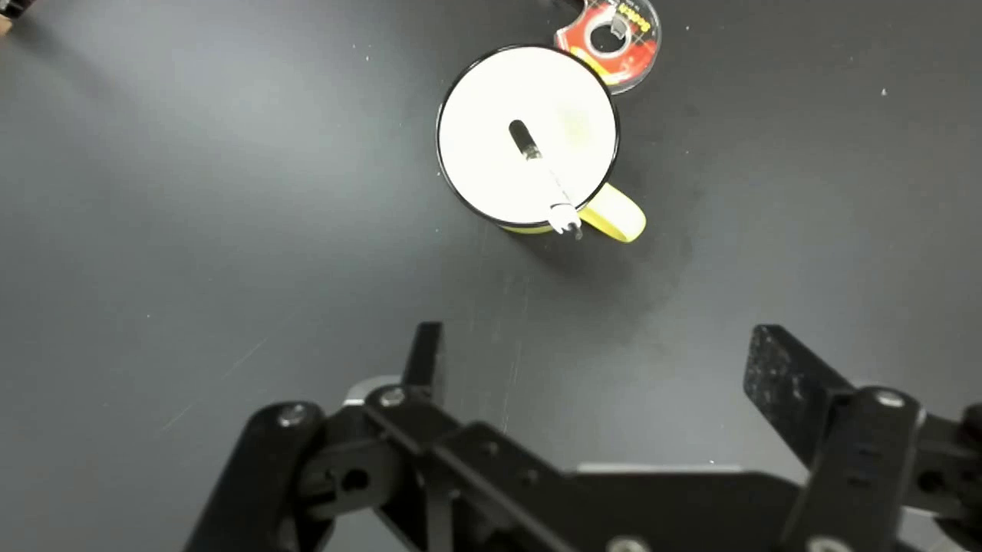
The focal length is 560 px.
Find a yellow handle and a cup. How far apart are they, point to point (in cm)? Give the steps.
Yellow handle: pixel (617, 214), depth ≈ 29.8 cm
Cup: pixel (479, 137), depth ≈ 29.8 cm
Offset across the image ≈ 8.3 cm
Depth offset = 29.8 - 29.8 = 0.0 cm
Total distance = √(offset across the image² + depth offset²) = √(8.3² + 0.0²) = 8.3 cm
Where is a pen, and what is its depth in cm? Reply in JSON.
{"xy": [550, 181], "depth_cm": 28.8}
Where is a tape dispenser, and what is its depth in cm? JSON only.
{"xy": [635, 55], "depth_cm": 35.3}
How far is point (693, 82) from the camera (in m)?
0.37
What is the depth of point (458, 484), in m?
0.09
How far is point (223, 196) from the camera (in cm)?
39.7
